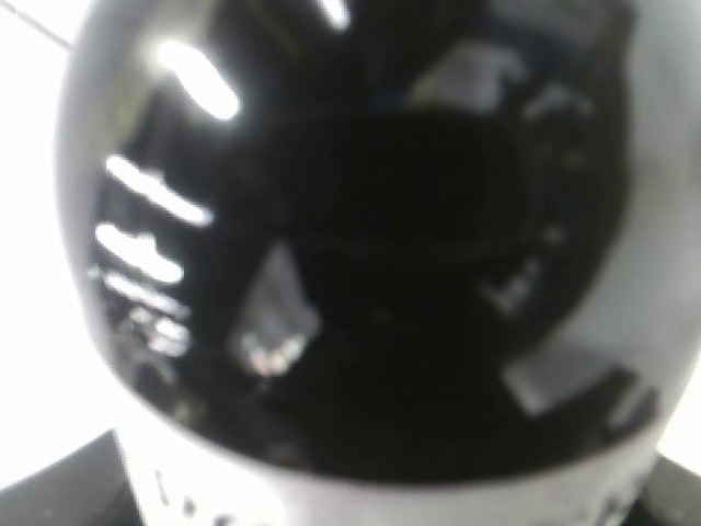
Between pixel (1,266) and pixel (72,502), the object deeper in the scene is pixel (1,266).
The real-world distance between pixel (95,502) and pixel (1,266) is approximately 37.1 cm.
The range from the camera to pixel (95,502) is 6.6 cm.
